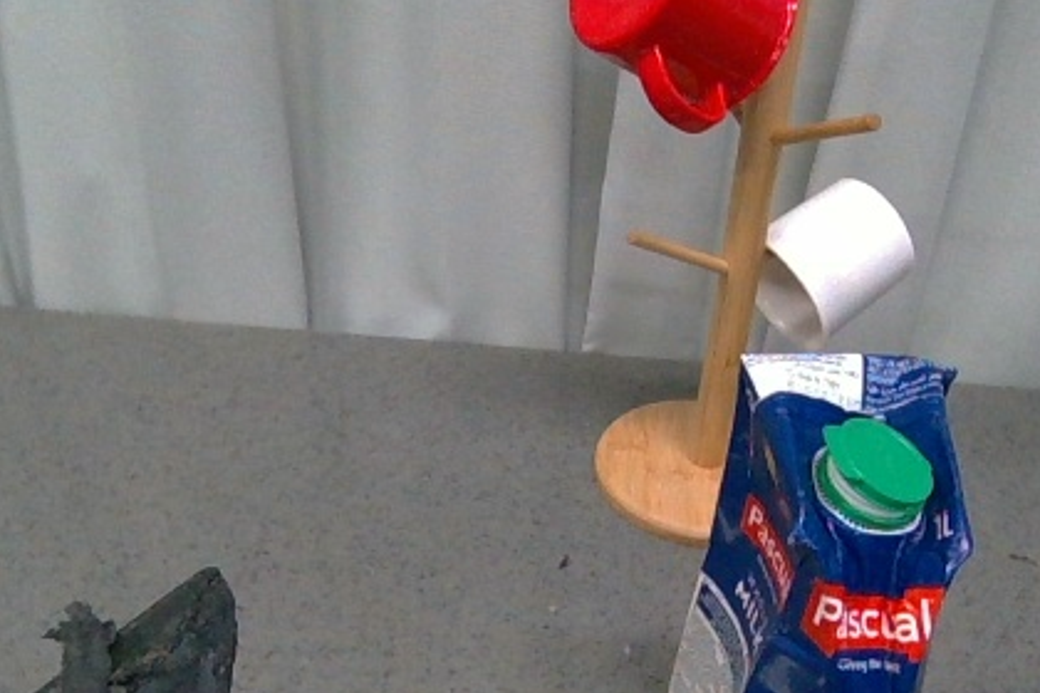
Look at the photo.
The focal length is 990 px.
Between the green cap at pixel (x=872, y=471) and the image centre, which has the smaller pixel x-coordinate, the object or the centre?

The centre.

With +z pointing forward from the camera, does the green cap at pixel (x=872, y=471) have the lesser z coordinate compared with the cup?

Yes.

Rotate the picture 270 degrees clockwise. Does the green cap at pixel (x=872, y=471) end up below or above the red mug?

Above.

A scan reads the image's pixels row by row starting from the top. Which does it reach first, the cup or the red mug?

The red mug.

Along a one-metre shelf, which could you line up more of, end to end: the red mug or the green cap at pixel (x=872, y=471)?

The green cap.

If each were laid down on its own shelf, which would need the longer shelf, the red mug or the green cap at pixel (x=872, y=471)?

The red mug.

